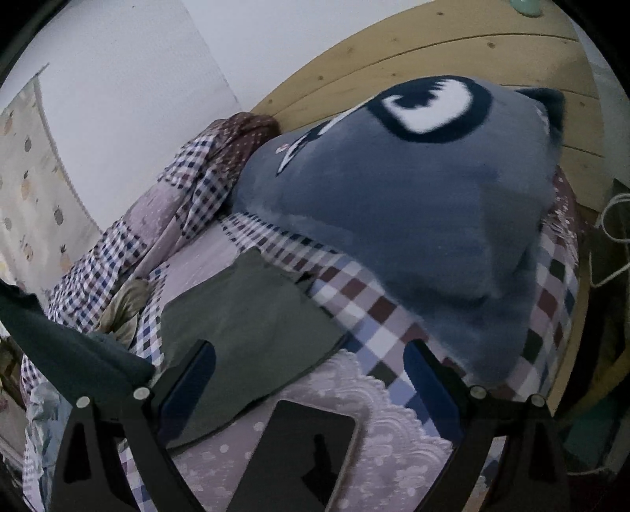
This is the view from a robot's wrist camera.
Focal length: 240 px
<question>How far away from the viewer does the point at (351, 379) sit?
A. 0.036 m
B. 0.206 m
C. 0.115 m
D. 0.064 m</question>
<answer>B.</answer>
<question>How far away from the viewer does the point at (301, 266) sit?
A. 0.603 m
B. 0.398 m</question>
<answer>B.</answer>
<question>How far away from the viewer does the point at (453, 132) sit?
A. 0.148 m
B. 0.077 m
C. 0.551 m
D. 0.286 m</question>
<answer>A.</answer>
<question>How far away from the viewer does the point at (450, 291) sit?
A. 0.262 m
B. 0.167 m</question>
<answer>B.</answer>
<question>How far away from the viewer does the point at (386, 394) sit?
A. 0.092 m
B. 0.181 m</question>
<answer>B.</answer>
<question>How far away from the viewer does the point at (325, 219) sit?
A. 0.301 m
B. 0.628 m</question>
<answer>A.</answer>
